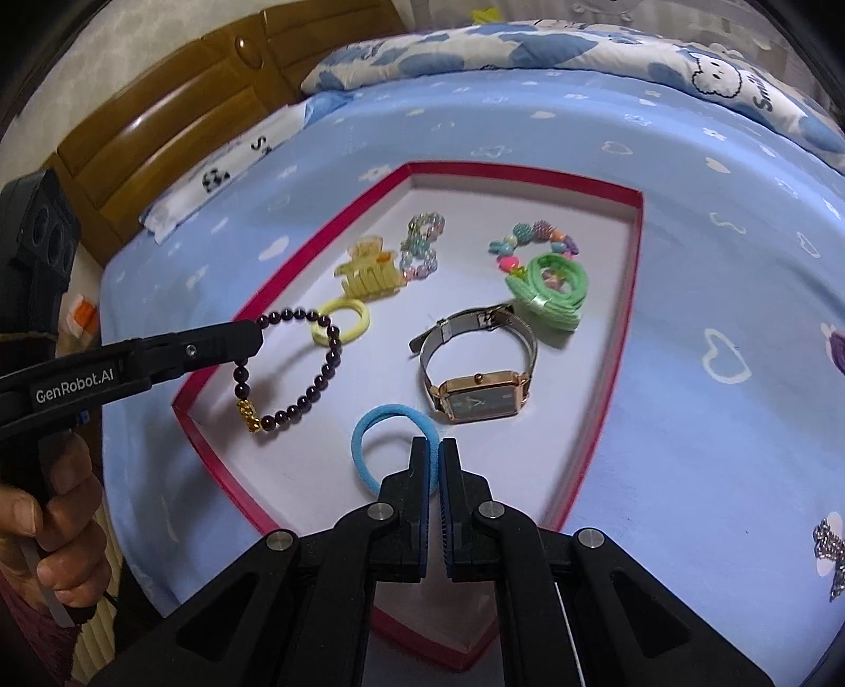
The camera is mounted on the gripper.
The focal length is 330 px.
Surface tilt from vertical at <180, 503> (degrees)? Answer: 90
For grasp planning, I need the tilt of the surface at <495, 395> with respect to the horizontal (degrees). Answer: 78
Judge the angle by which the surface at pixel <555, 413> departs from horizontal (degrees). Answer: 2
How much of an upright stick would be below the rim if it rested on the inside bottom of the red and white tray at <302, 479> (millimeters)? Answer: 21
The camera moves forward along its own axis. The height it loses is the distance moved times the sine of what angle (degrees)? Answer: 50
